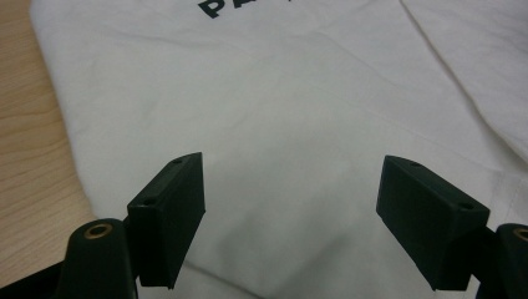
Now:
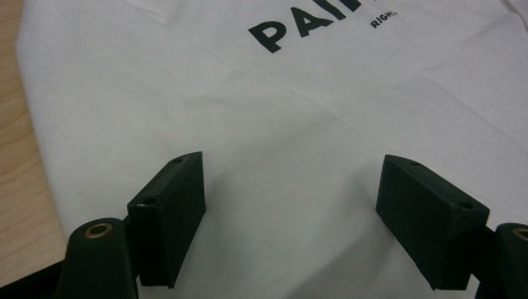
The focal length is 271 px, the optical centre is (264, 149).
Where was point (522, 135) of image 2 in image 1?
[444, 104]
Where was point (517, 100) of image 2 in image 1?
[443, 79]
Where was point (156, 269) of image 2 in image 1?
on the gripper
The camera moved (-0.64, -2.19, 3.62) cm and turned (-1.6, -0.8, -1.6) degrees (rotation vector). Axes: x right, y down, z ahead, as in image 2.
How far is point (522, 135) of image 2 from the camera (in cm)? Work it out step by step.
In image 1: (444, 104)
Lens distortion: small
With the camera's turn undone = (444, 104) rotated by (1.6, 0.8, 1.6) degrees = (452, 101)
Shift in x = 452 - 522 = -70 px
Pixels from centre = 452 - 264 = 188 px
Depth = (focal length × move right - pixels from centre × move ahead) / shift = (271 × (-0.64) - 188 × 3.62) / (-70) = (-173.44 - 680.56) / (-70) = -854 / (-70) = 12.2 cm
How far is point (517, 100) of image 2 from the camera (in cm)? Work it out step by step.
In image 1: (443, 79)
Lens distortion: small
With the camera's turn undone = (443, 79) rotated by (1.6, 0.8, 1.6) degrees = (452, 75)
Shift in x = 452 - 517 = -65 px
Pixels from centre = 452 - 264 = 188 px
Depth = (focal length × move right - pixels from centre × move ahead) / shift = (271 × (-0.64) - 188 × 3.62) / (-65) = (-173.44 - 680.56) / (-65) = -854 / (-65) = 13.1 cm
